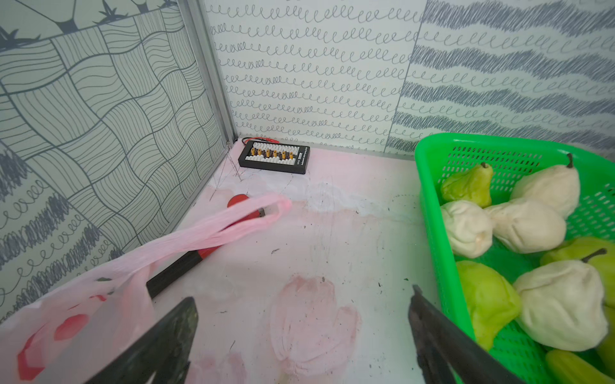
For the fingertips to be even with the green basket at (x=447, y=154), the arm must advance 11.0 inches.
The TCP must translate sideways to align with the green basket, by 9.4 inches to the right.
